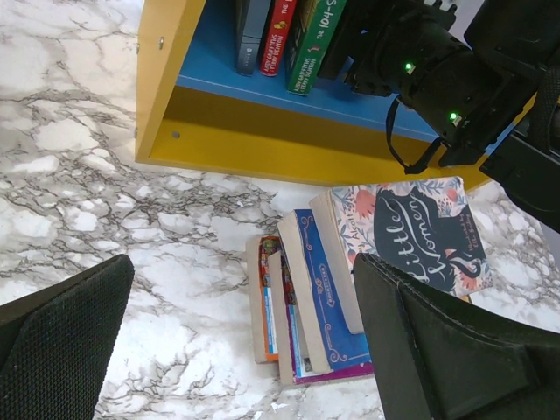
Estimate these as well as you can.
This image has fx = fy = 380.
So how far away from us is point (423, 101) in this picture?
29.1 centimeters
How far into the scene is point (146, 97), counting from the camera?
36.9 centimeters
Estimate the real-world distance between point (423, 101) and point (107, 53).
37.4 centimeters
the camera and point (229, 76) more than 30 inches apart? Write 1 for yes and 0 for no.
0
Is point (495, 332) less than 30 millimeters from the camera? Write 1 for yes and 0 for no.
0
